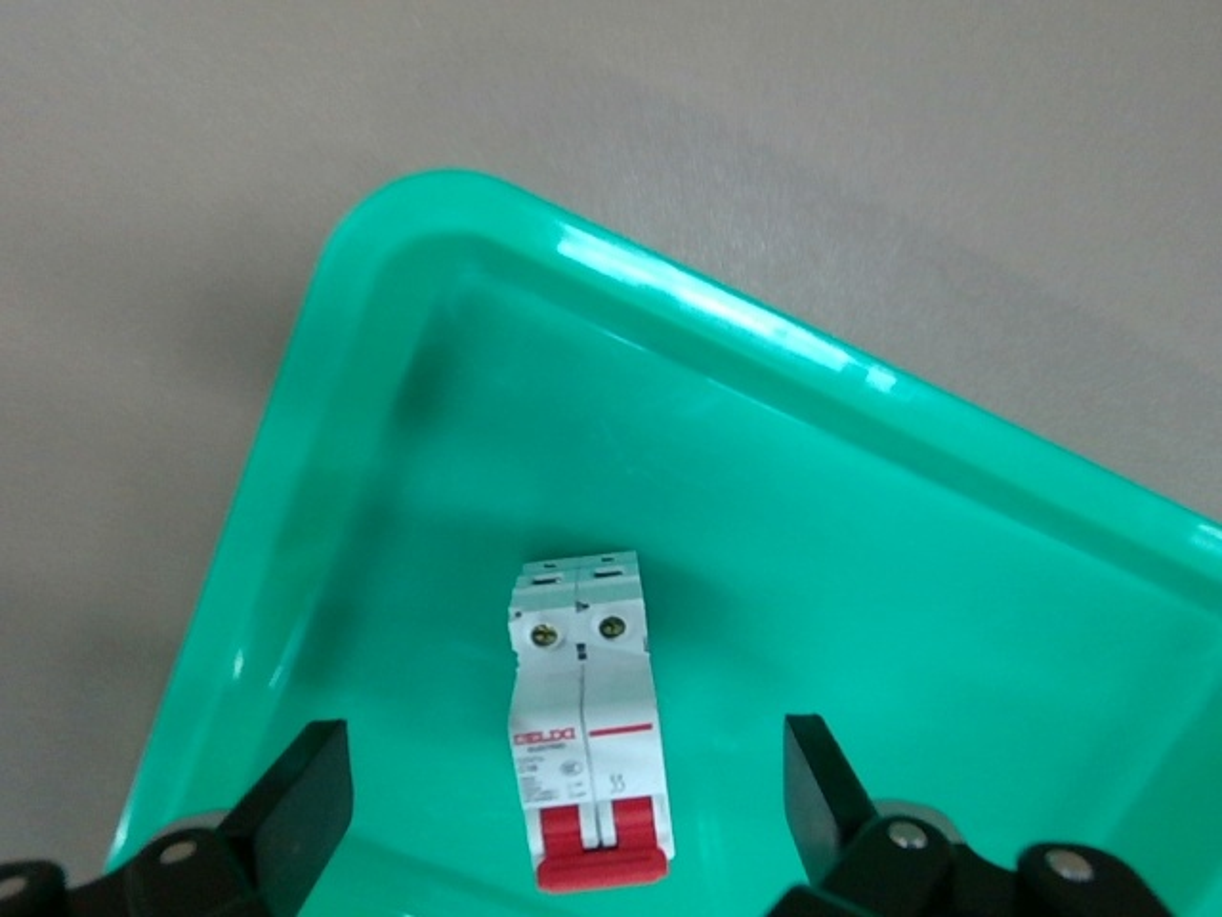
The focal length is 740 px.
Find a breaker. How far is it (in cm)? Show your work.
Position in the image: (589, 721)
Opposite edges: (511, 733), (657, 714)
Size in pixels = √((657 - 511)² + (733 - 714)²) = 147 px
Real size ≈ 3.4 cm
Distance = focal length · real size / size in pixels = 740 · 3.4 / 147 = 17.1 cm
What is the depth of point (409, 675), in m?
0.24
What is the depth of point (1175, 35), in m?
0.20
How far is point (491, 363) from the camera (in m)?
0.22
